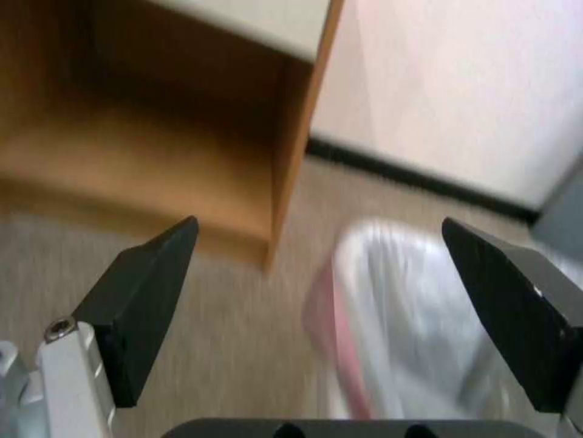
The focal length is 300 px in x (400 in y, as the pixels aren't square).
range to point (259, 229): 45.9 centimeters
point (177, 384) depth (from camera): 36.5 centimeters
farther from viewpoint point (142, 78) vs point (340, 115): point (340, 115)
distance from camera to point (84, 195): 40.0 centimeters
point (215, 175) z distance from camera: 50.3 centimeters
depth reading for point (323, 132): 73.1 centimeters
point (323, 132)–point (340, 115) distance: 5.2 centimeters
